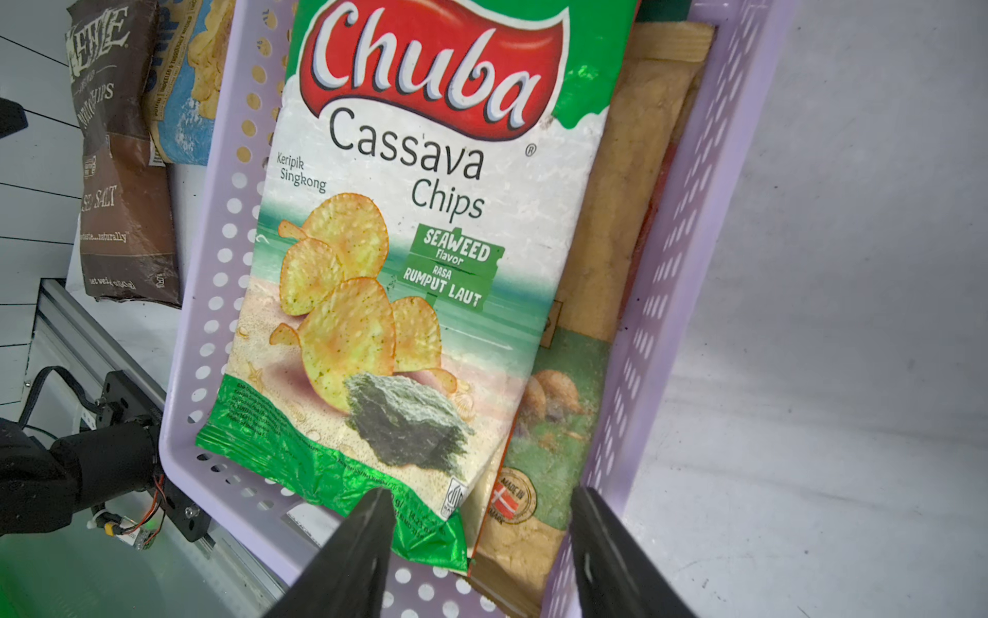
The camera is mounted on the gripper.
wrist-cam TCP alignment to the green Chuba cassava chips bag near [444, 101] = left by 0.018 m / up by 0.096 m
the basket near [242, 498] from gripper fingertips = 0.184 m
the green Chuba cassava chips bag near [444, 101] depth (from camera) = 0.156 m
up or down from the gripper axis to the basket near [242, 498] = down
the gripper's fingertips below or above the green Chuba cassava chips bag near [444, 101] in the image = below
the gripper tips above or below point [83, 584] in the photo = above
